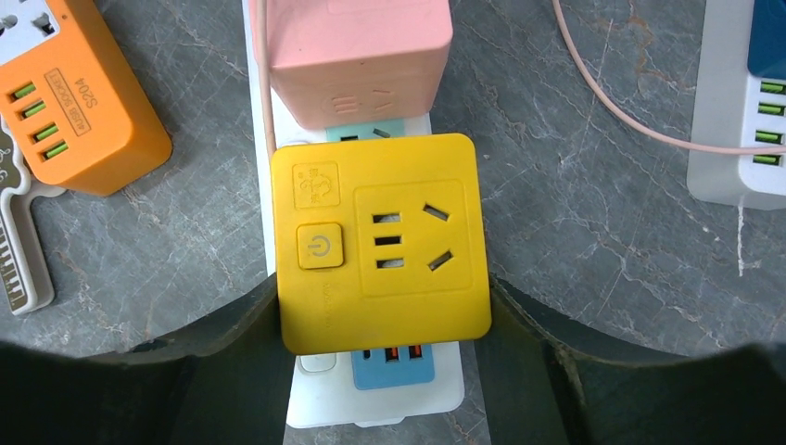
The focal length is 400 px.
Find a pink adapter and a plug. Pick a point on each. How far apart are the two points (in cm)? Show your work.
Pink adapter: pixel (356, 50), depth ≈ 11.4 cm
Plug: pixel (380, 246), depth ≈ 11.1 cm
Difference across the image ≈ 5.6 cm
Depth difference = 11.4 − 11.1 = 0.3 cm
Straight-line distance = √(difference across the image² + depth difference²) = √(5.6² + 0.3²) = 5.6 cm
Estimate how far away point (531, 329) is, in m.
0.085
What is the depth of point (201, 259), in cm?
20.3
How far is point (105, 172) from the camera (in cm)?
18.4
